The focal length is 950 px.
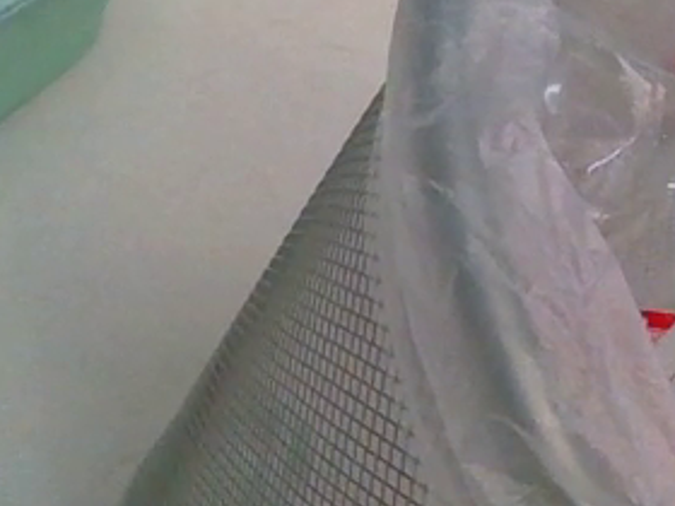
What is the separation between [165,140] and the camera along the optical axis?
0.459 meters

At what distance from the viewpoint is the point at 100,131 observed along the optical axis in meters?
0.445

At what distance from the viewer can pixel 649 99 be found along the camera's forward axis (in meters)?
0.233

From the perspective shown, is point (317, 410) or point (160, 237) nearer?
point (317, 410)

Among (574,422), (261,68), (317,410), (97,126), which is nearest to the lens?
(574,422)

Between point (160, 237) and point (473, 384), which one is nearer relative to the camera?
point (473, 384)

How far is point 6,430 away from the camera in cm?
36.1

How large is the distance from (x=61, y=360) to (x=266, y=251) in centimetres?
11.0

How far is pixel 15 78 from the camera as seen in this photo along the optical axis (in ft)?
1.309

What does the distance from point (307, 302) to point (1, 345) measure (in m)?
0.211

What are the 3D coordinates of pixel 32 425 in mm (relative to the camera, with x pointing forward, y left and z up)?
(366, 112, -64)

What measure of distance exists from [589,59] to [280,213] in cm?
27.2

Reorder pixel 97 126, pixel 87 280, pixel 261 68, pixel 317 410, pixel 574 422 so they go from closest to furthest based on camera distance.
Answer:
pixel 574 422
pixel 317 410
pixel 87 280
pixel 97 126
pixel 261 68

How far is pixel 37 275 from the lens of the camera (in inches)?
15.61

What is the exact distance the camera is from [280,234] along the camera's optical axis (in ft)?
1.513

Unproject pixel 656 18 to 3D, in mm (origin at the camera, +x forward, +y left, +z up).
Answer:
(231, -81, 60)

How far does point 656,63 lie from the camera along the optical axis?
0.237 m

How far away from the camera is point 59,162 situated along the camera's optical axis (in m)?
0.428

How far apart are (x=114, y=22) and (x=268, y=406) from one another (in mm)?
319

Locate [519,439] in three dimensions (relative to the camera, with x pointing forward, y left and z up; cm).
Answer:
(11.7, -2.3, -2.3)

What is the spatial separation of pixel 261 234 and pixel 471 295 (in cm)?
33.8

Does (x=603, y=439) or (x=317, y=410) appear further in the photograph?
(x=317, y=410)
